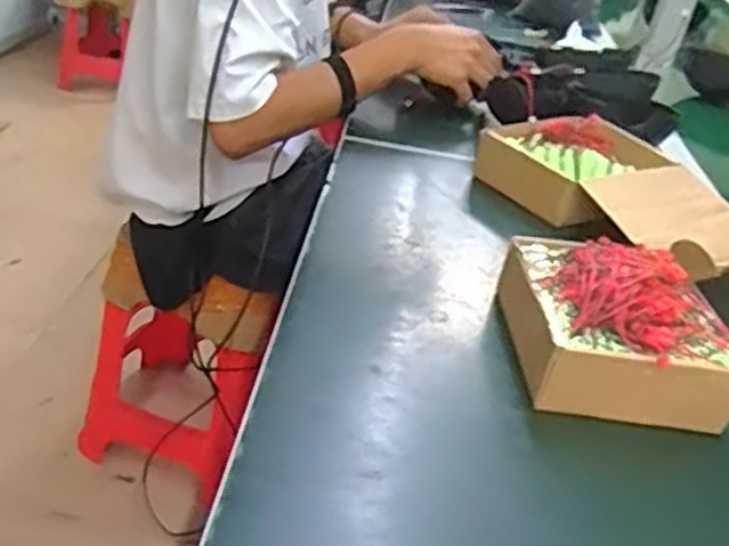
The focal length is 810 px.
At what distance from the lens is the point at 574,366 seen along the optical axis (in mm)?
563

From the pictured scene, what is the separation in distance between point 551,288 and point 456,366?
3.68 inches

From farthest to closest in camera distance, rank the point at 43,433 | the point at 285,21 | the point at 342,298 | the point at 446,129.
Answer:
the point at 43,433
the point at 446,129
the point at 285,21
the point at 342,298

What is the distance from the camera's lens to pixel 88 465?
1.382 metres

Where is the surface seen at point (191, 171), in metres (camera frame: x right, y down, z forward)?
(-0.235, -0.137, 1.078)

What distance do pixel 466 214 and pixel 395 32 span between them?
0.310m

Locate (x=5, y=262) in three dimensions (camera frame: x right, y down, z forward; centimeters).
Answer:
(-87.5, -2.7, 187.3)

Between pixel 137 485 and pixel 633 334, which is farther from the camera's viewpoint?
pixel 137 485

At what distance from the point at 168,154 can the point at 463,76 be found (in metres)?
0.400

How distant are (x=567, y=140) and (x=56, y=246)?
1.386m

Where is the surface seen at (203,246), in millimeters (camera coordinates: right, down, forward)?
(-230, -38, 1132)

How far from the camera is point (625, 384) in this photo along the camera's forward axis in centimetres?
57.0

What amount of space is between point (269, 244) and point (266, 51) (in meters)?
0.259

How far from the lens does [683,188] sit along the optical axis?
34.44 inches

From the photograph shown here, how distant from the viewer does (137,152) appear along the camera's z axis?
3.763 feet

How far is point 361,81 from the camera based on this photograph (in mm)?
1030

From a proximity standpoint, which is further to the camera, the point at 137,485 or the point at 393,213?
the point at 137,485

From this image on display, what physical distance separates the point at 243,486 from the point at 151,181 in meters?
0.746

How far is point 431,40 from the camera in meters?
1.045

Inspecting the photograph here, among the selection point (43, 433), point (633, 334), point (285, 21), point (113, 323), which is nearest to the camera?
point (633, 334)

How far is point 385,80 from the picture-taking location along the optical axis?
1044 millimetres

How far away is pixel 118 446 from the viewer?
1385 millimetres

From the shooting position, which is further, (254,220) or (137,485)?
(137,485)
